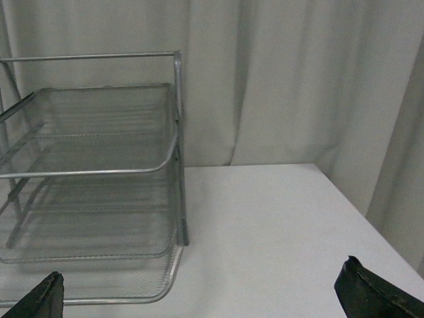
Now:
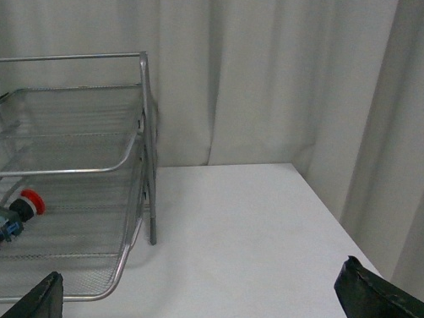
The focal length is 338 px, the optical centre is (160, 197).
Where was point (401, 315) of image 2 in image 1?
on the gripper
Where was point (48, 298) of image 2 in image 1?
on the gripper
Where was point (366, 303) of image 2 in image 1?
on the gripper
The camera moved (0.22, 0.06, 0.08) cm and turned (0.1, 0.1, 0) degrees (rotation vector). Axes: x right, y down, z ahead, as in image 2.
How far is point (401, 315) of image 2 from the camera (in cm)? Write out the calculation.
In image 1: it moves with the camera, so can't triangulate
Estimated depth: about 7.5 cm
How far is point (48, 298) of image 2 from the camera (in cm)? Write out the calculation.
In image 1: it moves with the camera, so can't triangulate
Estimated depth: about 8.7 cm
